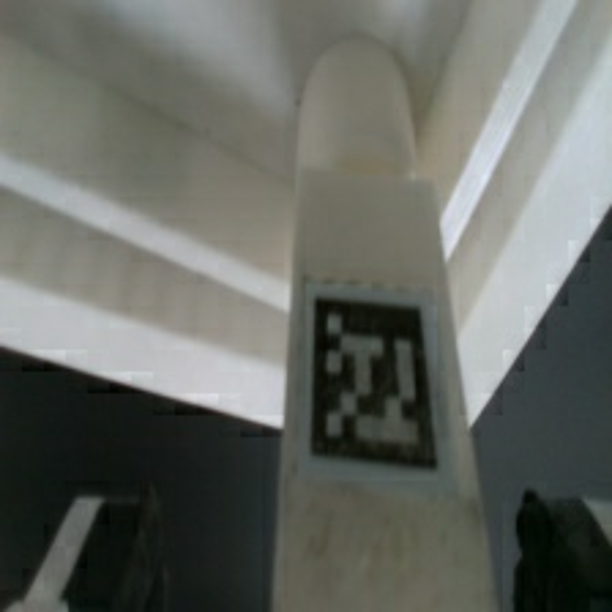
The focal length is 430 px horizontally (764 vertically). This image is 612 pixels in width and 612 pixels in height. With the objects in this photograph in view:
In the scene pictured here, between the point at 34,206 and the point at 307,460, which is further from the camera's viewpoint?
the point at 34,206

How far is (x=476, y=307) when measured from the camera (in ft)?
0.41

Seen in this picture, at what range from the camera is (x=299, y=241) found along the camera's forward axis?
92 mm

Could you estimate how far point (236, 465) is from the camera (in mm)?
224

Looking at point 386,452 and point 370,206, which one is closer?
point 386,452

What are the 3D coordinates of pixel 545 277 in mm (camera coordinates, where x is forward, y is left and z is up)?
(120, -65, 4)

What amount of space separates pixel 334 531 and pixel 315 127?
0.07m

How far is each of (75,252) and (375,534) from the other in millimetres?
110

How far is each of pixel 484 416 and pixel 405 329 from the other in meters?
0.14

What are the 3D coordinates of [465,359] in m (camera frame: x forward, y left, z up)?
(0.137, -0.049, -0.010)

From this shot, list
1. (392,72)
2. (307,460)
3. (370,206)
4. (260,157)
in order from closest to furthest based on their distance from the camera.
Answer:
(307,460), (370,206), (392,72), (260,157)

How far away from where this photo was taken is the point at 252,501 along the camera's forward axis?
0.787 ft

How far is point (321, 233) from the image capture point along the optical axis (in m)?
0.09

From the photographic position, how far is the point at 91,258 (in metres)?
0.14

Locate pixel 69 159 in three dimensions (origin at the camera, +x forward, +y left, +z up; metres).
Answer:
(0.113, 0.063, 0.021)

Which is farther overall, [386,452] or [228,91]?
[228,91]

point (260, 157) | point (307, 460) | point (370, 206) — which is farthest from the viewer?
point (260, 157)

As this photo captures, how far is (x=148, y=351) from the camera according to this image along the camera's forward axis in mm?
139

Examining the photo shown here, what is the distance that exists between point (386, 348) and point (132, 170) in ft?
0.26

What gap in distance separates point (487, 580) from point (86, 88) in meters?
0.12

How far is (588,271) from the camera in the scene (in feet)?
0.53

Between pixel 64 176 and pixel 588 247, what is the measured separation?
169 mm

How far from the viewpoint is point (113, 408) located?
20.0cm
